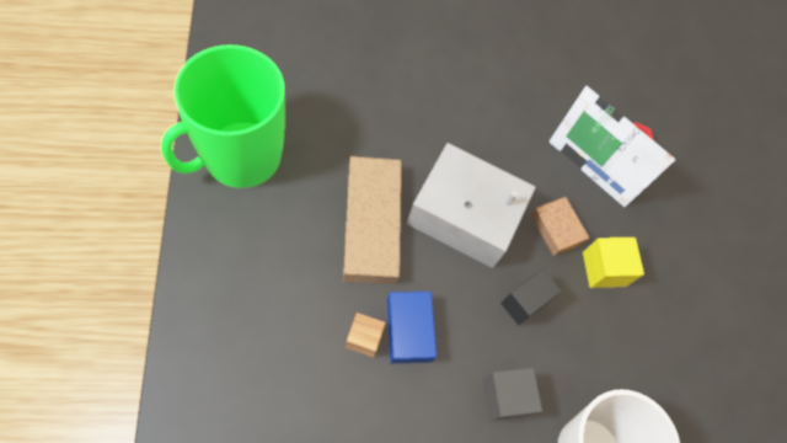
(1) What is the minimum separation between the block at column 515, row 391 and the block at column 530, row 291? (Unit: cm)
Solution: 4.9
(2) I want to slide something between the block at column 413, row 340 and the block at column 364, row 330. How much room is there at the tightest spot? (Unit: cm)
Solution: 0.6
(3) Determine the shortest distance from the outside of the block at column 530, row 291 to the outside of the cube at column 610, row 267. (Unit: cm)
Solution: 5.0
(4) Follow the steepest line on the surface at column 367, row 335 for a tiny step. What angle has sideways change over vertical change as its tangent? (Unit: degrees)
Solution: 90
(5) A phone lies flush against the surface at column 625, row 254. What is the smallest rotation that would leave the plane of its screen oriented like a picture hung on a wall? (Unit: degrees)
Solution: 90
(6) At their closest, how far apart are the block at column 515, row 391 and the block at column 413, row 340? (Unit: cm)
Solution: 5.1
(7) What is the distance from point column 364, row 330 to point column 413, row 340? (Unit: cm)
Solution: 4.7
